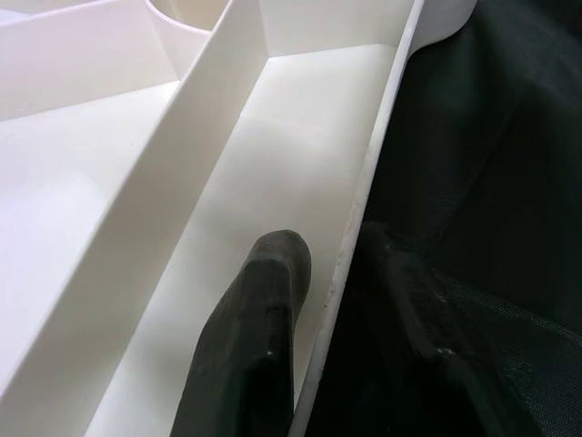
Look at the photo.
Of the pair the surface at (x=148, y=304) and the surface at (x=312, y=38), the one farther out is the surface at (x=312, y=38).
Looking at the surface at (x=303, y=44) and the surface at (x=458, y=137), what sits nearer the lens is the surface at (x=458, y=137).
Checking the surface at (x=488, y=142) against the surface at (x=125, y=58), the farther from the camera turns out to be the surface at (x=125, y=58).
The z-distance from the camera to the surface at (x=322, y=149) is 15 centimeters.
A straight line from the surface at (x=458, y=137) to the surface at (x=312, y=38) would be 8 centimeters long.
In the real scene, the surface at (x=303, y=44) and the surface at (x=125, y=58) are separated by 8 centimeters, point to point.
